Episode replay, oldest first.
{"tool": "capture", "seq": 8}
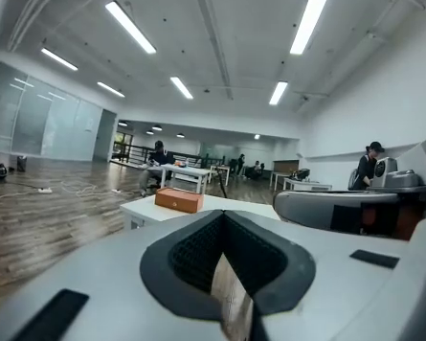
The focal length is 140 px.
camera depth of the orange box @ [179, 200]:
0.77 meters
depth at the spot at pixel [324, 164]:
3.24 meters
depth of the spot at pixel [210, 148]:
6.30 meters
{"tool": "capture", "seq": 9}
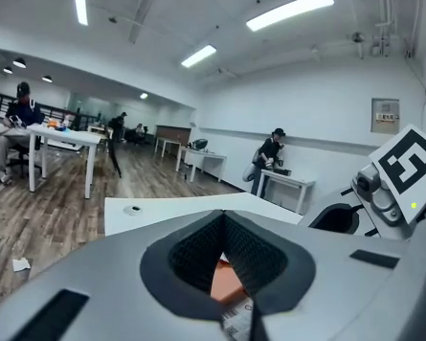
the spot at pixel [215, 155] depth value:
3.67 meters
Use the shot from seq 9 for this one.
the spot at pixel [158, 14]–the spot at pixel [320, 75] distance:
3.50 meters
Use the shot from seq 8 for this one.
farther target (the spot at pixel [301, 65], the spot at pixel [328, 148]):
the spot at pixel [328, 148]
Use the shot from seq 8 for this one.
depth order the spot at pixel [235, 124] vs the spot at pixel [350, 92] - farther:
the spot at pixel [235, 124]
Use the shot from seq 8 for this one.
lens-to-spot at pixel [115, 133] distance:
5.47 meters
